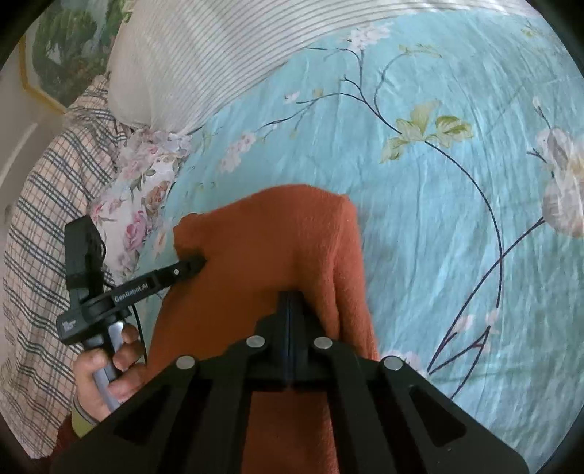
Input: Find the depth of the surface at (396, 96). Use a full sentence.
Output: The picture puts the surface at (396, 96) at a depth of 0.143m.
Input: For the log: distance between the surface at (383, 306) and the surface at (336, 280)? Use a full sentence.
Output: The segment joining the surface at (383, 306) and the surface at (336, 280) has a length of 0.034m.
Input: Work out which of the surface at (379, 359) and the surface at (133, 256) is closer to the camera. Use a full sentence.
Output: Weighing the surface at (379, 359) against the surface at (133, 256) for camera distance, the nearer is the surface at (379, 359).
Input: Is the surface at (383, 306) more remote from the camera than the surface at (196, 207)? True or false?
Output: False.
